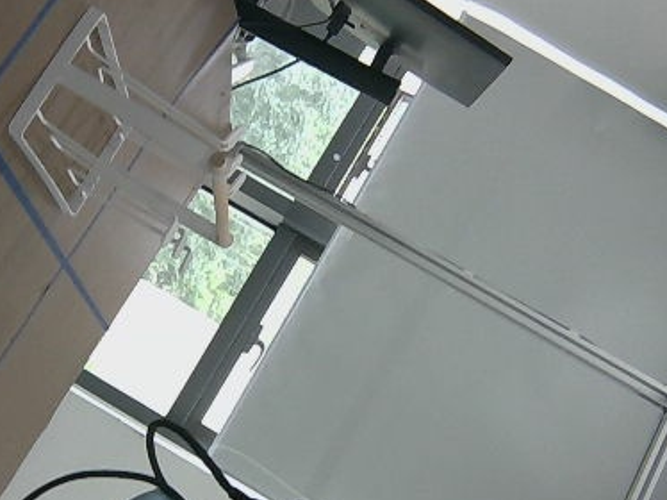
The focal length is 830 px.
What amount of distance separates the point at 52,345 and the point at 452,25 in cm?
66.3

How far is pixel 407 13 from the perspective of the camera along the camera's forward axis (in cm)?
104.7

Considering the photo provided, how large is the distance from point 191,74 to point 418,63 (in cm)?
35.7

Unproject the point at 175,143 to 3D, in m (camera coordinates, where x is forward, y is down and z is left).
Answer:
(0.694, -0.088, 0.132)

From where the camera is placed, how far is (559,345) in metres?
1.448

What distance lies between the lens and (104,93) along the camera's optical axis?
2.290ft

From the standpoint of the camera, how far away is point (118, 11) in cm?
77.9

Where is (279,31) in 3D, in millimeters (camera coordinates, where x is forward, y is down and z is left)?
(1267, -325, 82)

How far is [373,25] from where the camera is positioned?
120.5 centimetres

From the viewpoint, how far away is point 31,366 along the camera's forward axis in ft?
3.540

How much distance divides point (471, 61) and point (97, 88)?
0.545 m

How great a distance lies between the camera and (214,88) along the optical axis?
4.027 feet

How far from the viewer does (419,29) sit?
1.080 m

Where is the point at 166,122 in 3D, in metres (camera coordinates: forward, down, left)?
(0.698, -0.107, 0.140)

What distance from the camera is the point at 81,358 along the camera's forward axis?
129.3cm
